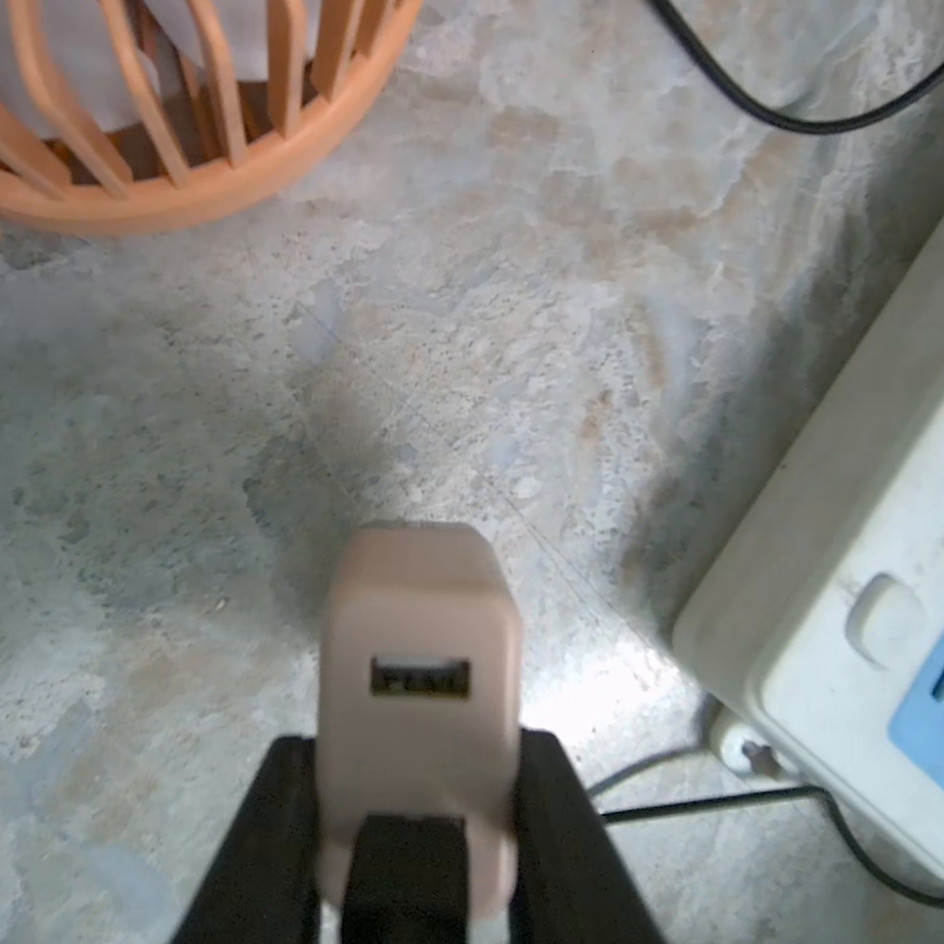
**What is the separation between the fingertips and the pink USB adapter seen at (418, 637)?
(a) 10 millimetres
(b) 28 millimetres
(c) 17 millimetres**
b

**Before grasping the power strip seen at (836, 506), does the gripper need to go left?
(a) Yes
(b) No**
b

